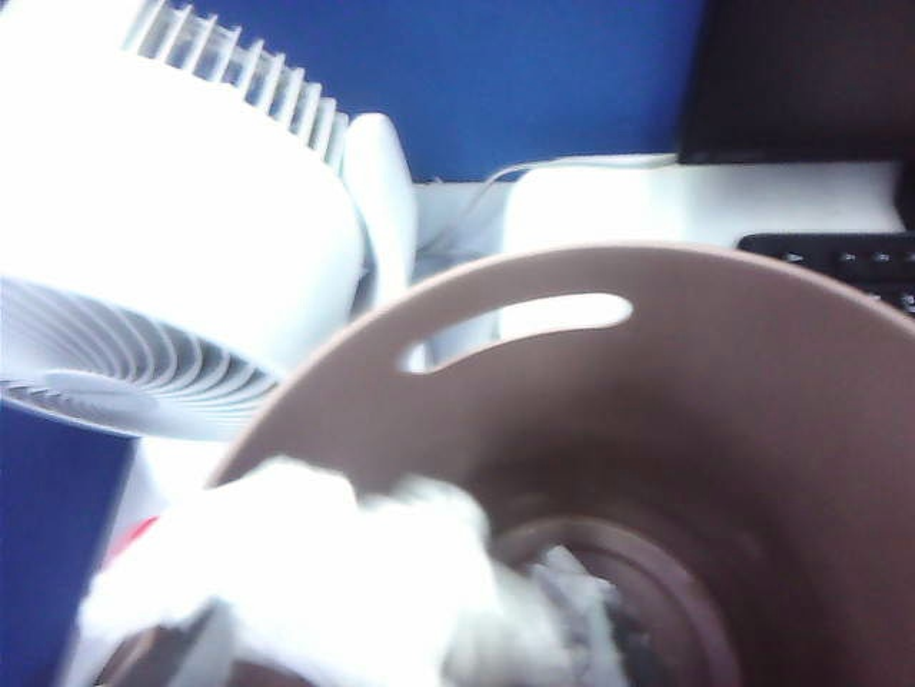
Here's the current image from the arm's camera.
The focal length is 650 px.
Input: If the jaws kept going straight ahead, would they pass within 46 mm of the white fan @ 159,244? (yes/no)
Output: No.
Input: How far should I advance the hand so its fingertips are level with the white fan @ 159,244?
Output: 0.159 m.
